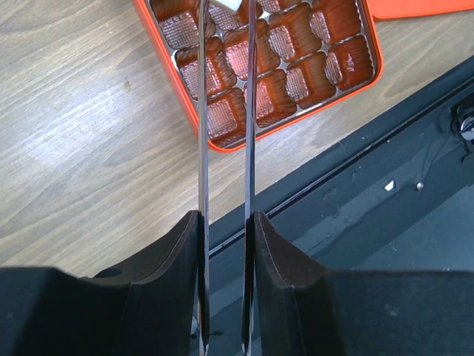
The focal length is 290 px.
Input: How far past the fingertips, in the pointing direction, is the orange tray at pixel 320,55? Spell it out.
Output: nineteen centimetres
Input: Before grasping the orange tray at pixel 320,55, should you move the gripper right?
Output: yes
